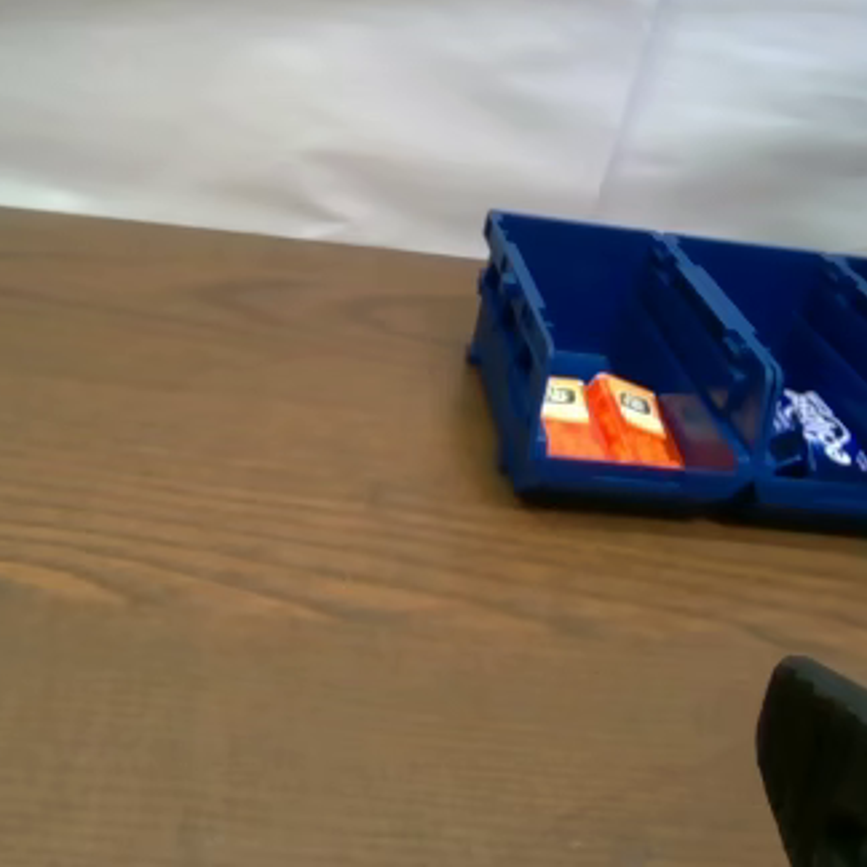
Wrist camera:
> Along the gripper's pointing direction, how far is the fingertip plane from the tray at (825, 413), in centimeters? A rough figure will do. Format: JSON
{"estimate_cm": 31}
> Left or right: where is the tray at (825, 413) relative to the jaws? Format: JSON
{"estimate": "right"}
